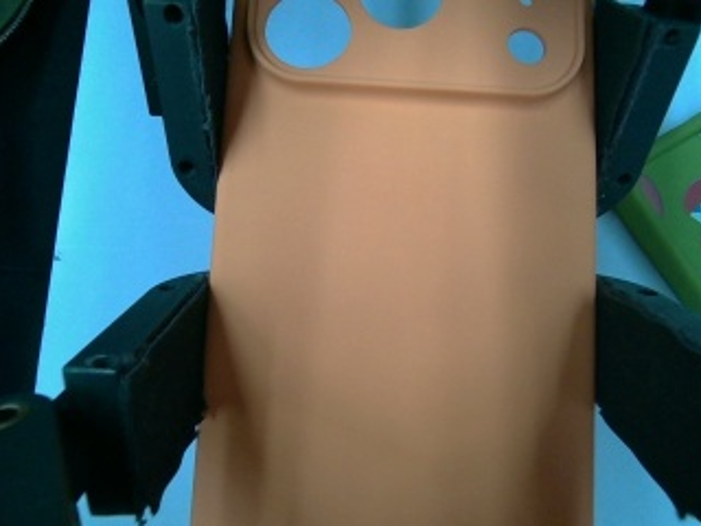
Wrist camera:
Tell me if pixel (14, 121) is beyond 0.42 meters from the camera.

No.

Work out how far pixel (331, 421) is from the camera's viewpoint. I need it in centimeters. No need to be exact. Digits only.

8

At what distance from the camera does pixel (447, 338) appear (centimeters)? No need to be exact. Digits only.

8

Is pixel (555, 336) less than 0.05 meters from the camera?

No.

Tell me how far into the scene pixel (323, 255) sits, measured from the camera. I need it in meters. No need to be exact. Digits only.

0.08

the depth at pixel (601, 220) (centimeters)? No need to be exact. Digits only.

18

